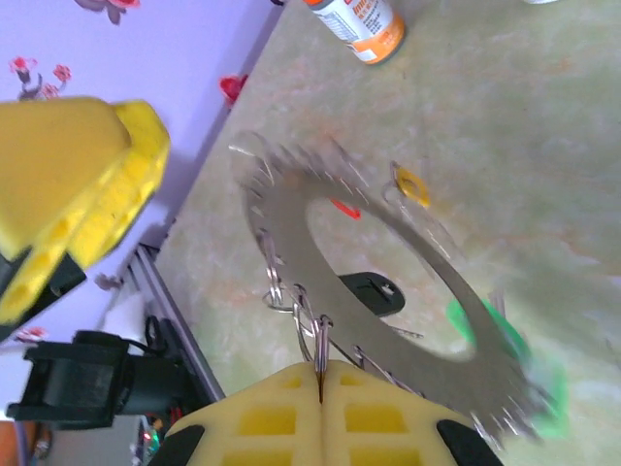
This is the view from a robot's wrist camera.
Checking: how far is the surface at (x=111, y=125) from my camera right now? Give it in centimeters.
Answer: The camera is 9.5 cm from the surface at (x=111, y=125).
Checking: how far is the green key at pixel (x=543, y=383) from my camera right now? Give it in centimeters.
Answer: The camera is 20.1 cm from the green key at pixel (x=543, y=383).
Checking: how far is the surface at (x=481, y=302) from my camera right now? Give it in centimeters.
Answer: The camera is 23.3 cm from the surface at (x=481, y=302).
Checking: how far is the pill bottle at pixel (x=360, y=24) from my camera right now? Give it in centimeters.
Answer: The camera is 33.3 cm from the pill bottle at pixel (x=360, y=24).
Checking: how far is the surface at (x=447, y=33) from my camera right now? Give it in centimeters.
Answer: The camera is 32.6 cm from the surface at (x=447, y=33).
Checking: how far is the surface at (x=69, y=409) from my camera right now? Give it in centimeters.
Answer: The camera is 32.6 cm from the surface at (x=69, y=409).
